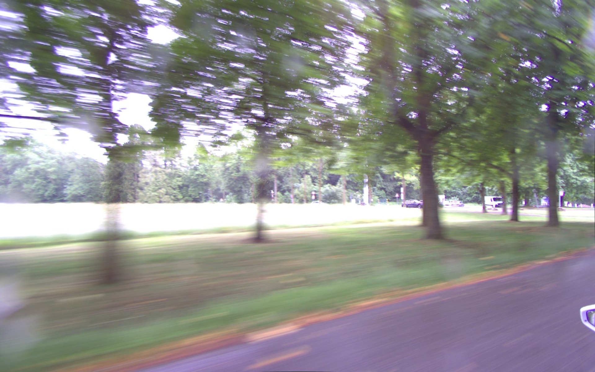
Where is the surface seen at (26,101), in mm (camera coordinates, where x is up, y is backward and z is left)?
(2384, -8758, 7843)

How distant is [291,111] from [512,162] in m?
21.4

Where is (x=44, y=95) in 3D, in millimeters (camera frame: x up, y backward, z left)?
(3009, -10325, 8645)

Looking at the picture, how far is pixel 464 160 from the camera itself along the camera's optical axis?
18855mm

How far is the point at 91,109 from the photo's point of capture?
9.53 m

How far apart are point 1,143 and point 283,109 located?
11.8m

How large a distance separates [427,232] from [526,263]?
3659 mm

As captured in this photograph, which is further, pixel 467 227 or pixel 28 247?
pixel 467 227

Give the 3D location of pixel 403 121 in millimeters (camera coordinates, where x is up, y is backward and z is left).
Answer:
(2237, -10626, -3622)

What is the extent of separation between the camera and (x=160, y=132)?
10.1 meters

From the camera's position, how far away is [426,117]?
10678mm

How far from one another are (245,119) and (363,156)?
10.8 m

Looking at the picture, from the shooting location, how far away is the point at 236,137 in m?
15.4

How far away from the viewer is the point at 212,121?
587 inches

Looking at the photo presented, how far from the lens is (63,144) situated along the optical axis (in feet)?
38.1

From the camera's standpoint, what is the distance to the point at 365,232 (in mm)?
14634

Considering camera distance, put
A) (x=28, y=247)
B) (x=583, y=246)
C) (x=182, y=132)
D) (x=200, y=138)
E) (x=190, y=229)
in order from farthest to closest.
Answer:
(x=190, y=229) > (x=200, y=138) > (x=182, y=132) > (x=28, y=247) > (x=583, y=246)

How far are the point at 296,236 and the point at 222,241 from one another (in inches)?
109

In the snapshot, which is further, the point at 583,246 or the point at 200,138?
the point at 200,138

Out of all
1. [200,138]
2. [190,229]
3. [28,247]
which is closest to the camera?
[28,247]

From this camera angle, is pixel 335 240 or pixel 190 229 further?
pixel 190 229

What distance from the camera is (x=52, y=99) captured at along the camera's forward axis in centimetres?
973

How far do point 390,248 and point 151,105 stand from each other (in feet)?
28.8
